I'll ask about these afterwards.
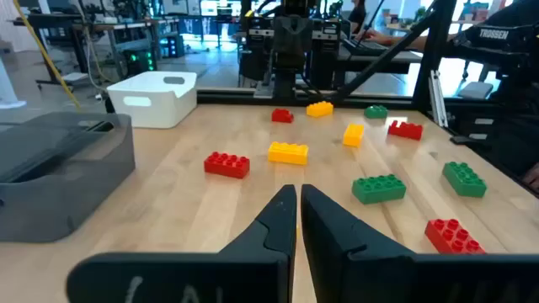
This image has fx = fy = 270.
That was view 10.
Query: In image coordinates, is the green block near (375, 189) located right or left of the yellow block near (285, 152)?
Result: right
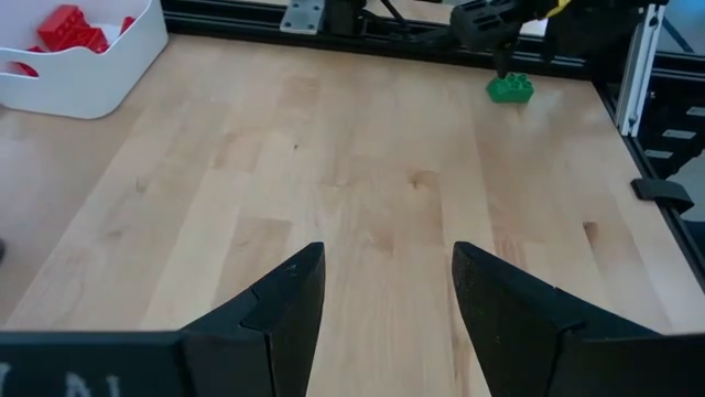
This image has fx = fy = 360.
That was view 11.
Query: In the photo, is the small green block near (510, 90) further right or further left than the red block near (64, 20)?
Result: right
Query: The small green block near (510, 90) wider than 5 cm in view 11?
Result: no
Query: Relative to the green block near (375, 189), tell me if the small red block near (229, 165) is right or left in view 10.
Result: left
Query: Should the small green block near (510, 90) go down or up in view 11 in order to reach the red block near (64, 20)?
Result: up
